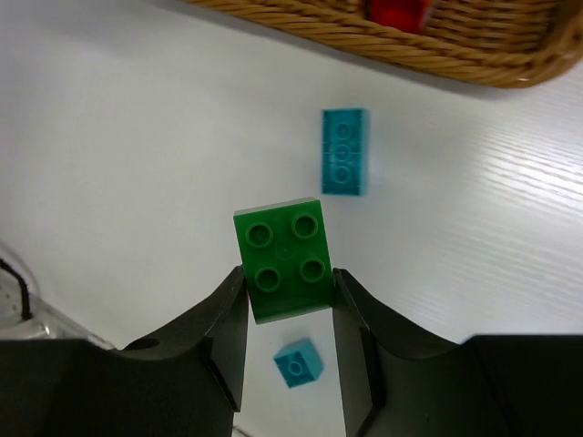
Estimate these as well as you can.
How far from the camera would you say the point at (390, 271) is? Use a full sentence.
Answer: The point at (390, 271) lies at roughly 28.7 cm from the camera.
What's the distance to the point at (167, 124) from the camera position? Use a full sentence.
Answer: The point at (167, 124) appears at a camera distance of 35.0 cm.
For this image, determine the depth of the point at (524, 404). Use a full sentence.
Answer: The point at (524, 404) appears at a camera distance of 3.1 cm.
Work out whether the point at (106, 201) or the point at (350, 401) is the more distant one. Use a full sentence.
Answer: Of the pair the point at (106, 201) and the point at (350, 401), the one farther out is the point at (106, 201).
How far away from the viewer does the point at (239, 195) sit? Use a full sentence.
Answer: The point at (239, 195) sits 33.2 cm from the camera.
How far off is the point at (350, 401) from the point at (135, 208)? Reply in plain English.
Answer: Straight-line distance, the point at (135, 208) to the point at (350, 401): 35.0 cm.
